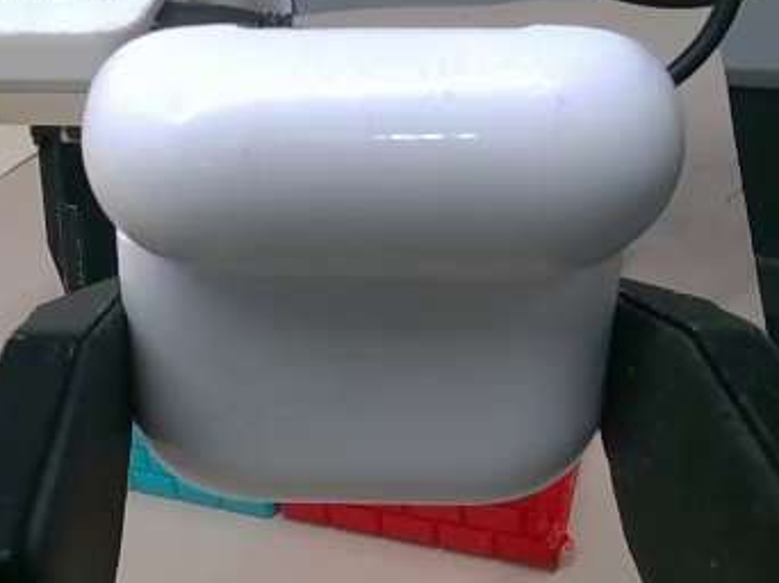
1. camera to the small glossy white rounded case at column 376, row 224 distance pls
7.4 centimetres
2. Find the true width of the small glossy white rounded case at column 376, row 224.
4.7 centimetres
